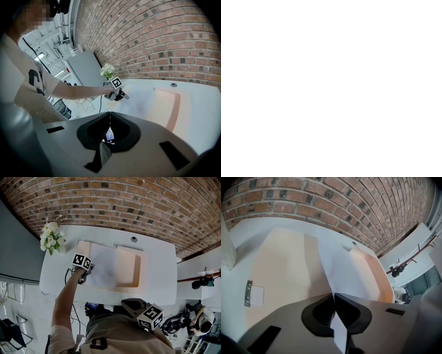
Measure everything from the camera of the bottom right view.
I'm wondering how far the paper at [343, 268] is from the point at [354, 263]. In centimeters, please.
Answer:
About 9 centimeters.
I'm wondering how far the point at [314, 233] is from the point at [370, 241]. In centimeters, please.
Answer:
About 62 centimeters.
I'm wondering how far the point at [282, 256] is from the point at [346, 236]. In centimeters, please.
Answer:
About 43 centimeters.
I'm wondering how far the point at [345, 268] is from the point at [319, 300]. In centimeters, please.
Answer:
About 15 centimeters.
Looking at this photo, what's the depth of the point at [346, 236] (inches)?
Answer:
16 inches, roughly.
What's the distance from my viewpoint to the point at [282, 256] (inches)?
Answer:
4 inches.
